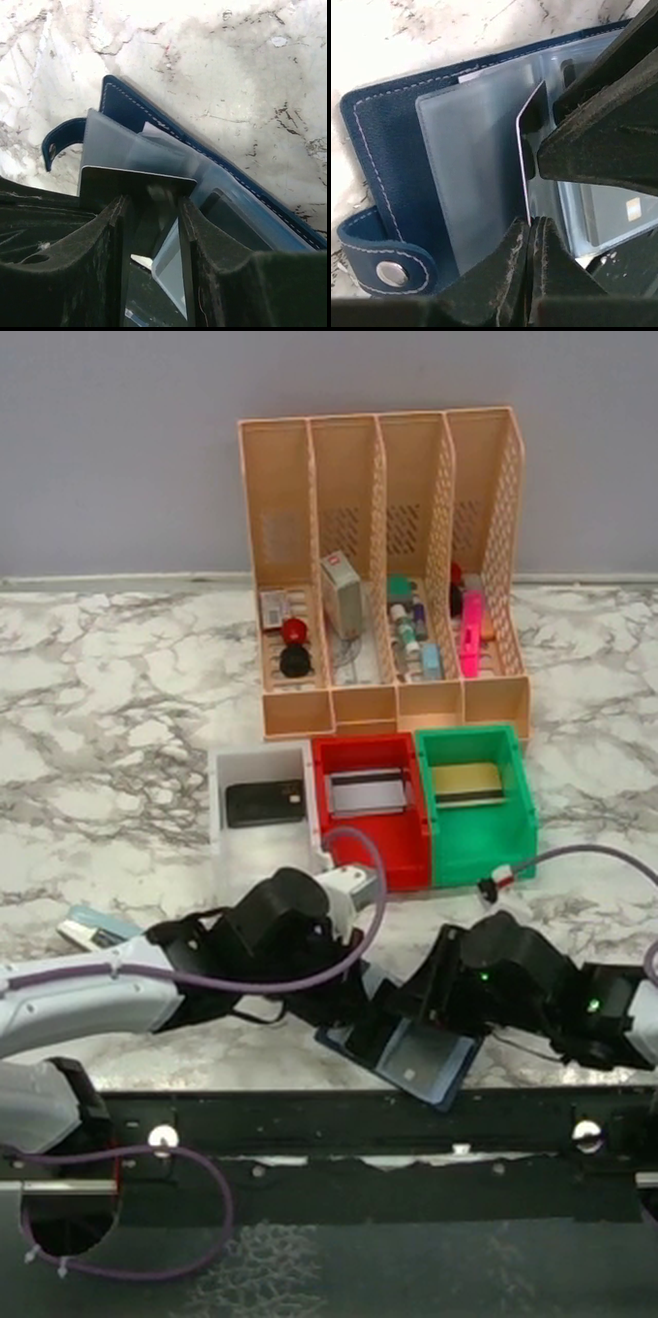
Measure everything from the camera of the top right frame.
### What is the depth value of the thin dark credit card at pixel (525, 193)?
It's roughly 6.3 inches from the lens.

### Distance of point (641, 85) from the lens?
The depth is 4.5 inches.

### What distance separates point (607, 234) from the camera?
Maybe 7.6 inches.

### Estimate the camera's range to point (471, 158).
6.5 inches.

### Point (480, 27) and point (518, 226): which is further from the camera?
Point (480, 27) is further away.

